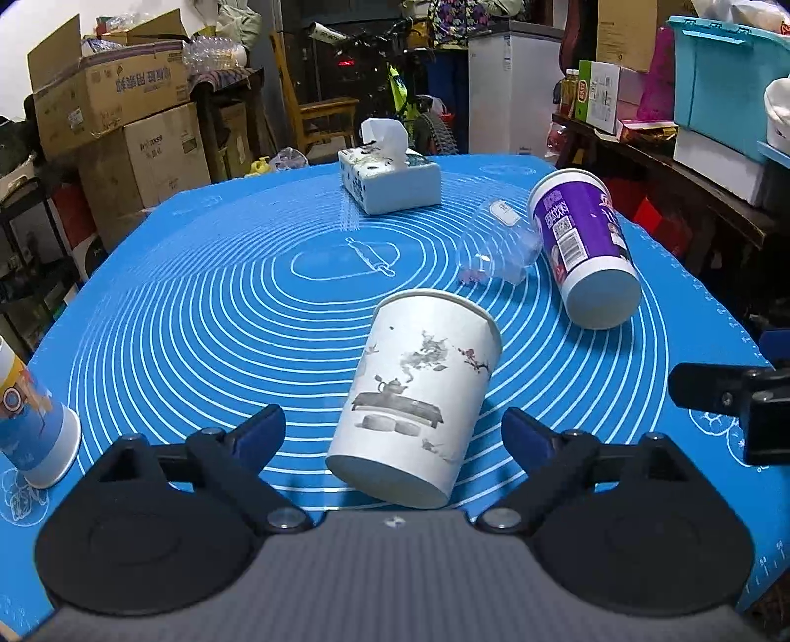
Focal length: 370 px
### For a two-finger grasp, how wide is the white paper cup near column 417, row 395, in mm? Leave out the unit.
49

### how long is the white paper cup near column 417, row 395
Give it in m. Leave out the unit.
0.086

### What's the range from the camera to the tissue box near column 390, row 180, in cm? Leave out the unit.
35.2

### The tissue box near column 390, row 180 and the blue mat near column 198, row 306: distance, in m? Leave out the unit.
0.219

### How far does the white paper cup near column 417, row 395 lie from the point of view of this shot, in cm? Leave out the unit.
12.4

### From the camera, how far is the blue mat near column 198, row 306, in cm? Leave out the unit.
26.6

